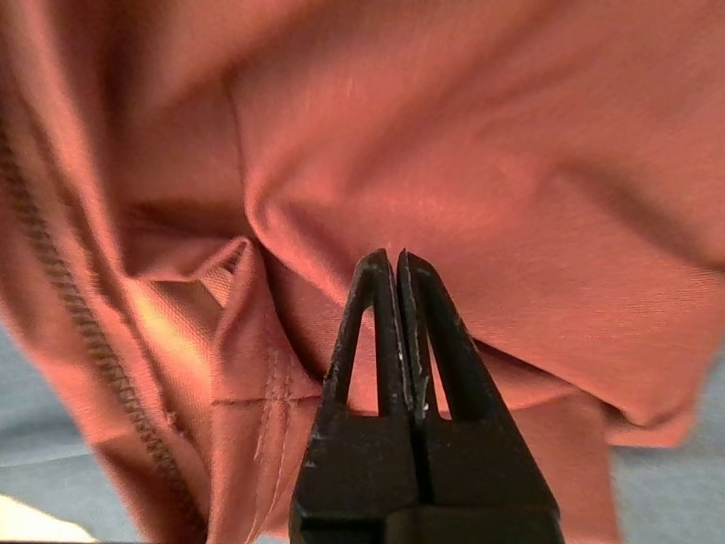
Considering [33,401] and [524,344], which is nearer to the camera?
[524,344]

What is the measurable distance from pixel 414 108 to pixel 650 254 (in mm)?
85

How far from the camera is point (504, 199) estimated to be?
0.497 ft

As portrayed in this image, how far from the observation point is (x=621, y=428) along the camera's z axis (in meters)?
0.170

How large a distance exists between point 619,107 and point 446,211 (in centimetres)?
5.6

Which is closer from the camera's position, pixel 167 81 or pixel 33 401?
pixel 167 81

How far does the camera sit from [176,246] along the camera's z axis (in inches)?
6.25

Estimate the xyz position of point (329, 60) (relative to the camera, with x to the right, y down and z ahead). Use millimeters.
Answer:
(-9, -60, 137)

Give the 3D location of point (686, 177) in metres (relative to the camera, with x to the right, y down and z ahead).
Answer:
(0.094, -0.028, 0.141)

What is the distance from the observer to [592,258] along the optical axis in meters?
0.152

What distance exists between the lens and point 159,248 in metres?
0.158

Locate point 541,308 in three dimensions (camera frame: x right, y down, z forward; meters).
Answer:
(0.058, 0.012, 0.157)

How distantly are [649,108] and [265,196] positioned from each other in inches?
4.50

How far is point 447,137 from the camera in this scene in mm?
146

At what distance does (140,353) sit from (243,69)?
0.110 metres

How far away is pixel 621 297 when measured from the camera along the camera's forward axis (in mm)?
154

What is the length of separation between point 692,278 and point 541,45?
0.085 metres

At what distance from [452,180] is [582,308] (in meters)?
0.059

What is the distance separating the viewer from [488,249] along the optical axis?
6.18 inches

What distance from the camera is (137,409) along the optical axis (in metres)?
0.184
